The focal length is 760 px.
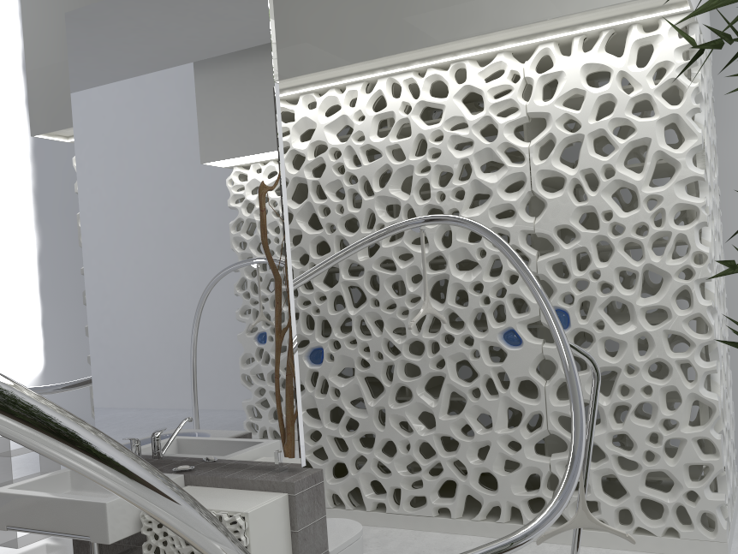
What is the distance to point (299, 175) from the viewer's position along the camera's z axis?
18.2 feet

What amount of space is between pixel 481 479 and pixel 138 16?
14.0ft

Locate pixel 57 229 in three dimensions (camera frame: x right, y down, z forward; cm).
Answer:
(-409, -63, 1014)

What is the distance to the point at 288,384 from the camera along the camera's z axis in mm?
2910

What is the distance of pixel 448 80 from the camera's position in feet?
16.3

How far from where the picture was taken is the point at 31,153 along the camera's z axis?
34.0 feet

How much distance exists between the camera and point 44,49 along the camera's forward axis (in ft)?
20.5

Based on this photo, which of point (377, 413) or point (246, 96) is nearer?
point (246, 96)

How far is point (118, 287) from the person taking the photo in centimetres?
334

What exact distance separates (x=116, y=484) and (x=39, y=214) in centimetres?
1019

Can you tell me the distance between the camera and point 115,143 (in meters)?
3.32

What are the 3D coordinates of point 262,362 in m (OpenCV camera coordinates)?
(-0.42, 0.33, 2.97)

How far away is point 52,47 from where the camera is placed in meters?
6.19

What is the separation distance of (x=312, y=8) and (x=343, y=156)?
0.99m

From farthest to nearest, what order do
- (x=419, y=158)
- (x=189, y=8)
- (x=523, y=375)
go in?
(x=419, y=158) > (x=523, y=375) > (x=189, y=8)

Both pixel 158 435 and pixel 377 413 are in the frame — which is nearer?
pixel 158 435

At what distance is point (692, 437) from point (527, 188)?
1.77 m

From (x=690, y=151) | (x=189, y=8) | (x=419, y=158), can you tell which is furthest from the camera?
(x=419, y=158)

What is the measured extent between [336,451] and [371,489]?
0.37 m

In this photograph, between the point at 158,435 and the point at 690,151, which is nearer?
the point at 158,435

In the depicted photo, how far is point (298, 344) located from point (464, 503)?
166cm

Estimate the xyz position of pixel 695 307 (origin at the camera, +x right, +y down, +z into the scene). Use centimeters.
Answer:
(186, 18, 427)

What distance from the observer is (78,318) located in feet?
32.8
